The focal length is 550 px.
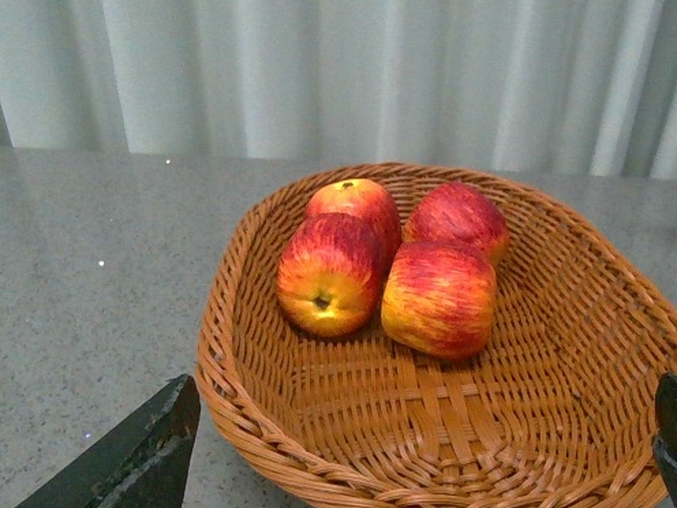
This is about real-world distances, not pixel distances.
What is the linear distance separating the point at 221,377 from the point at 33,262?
0.993ft

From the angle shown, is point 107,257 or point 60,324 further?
point 107,257

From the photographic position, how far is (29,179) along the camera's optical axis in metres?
0.629

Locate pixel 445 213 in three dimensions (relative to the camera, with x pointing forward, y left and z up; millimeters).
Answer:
(358, -71, 27)

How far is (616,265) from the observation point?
311 millimetres

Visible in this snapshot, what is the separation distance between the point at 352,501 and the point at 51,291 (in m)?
0.328

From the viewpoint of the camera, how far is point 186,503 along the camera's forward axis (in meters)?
0.246

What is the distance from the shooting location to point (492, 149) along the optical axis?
66.6 cm

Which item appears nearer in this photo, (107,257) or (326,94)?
(107,257)

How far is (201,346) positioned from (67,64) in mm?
577

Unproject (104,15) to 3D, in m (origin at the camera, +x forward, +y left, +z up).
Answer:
(0.620, 0.258, 0.263)

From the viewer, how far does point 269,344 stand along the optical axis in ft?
0.999

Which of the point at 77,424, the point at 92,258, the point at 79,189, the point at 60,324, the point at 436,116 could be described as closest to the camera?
the point at 77,424

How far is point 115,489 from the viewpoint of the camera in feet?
0.237

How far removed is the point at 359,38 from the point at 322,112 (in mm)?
101

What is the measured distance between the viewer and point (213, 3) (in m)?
0.631

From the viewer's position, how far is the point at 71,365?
335 mm

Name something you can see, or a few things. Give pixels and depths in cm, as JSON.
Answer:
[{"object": "apple basket", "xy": [549, 467], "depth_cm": 24.7}]
